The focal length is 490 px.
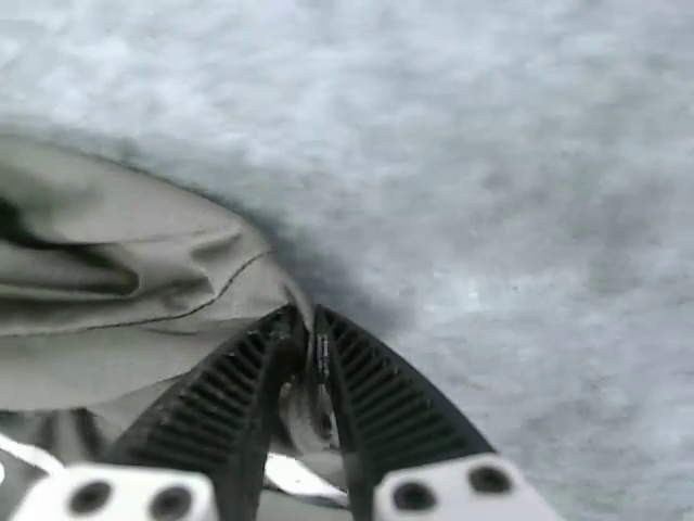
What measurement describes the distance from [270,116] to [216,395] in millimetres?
68

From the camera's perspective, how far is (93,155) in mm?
125

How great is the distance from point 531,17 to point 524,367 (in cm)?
10.0

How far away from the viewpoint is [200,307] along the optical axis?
0.137 metres

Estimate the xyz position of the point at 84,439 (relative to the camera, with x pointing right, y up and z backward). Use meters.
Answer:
(-0.082, -0.059, -0.158)

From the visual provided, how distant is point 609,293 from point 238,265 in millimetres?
105

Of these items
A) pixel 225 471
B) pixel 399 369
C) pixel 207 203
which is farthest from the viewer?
pixel 207 203

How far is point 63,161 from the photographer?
12.2 centimetres

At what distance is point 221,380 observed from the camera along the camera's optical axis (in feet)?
0.327

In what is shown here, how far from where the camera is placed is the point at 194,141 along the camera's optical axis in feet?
0.417

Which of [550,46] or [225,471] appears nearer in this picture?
[225,471]

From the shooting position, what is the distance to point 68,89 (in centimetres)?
12.3

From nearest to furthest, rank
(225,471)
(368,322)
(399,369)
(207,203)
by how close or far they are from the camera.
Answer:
1. (225,471)
2. (399,369)
3. (207,203)
4. (368,322)

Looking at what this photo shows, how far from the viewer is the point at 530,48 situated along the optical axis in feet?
0.367

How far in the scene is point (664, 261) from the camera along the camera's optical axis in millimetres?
136

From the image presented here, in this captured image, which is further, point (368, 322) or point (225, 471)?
point (368, 322)

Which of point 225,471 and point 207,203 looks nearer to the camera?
point 225,471

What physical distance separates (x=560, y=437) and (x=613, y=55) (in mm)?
123

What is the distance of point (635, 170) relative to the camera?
124mm

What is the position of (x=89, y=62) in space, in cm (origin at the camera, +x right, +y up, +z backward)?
(-6.0, 4.6, -11.9)

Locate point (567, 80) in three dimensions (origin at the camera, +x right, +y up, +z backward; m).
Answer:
(0.053, 0.040, -0.115)

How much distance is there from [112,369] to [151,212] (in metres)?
0.050

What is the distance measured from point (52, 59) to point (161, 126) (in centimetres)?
2.9
